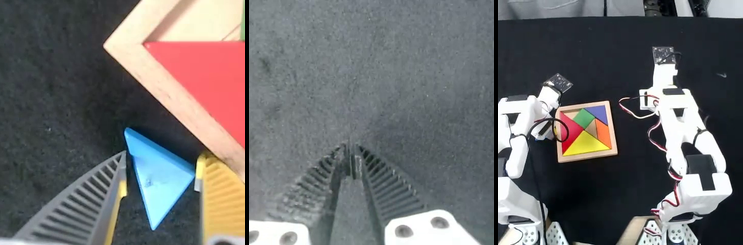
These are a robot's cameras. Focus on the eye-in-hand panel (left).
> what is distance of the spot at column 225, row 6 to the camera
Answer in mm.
About 93 mm
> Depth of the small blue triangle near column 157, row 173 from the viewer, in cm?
About 11.4 cm
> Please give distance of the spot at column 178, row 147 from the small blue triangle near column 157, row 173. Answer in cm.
About 1.4 cm
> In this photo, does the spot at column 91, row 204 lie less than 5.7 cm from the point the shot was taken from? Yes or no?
No
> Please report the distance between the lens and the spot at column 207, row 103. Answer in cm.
About 10.0 cm
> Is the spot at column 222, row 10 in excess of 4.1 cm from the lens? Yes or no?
Yes
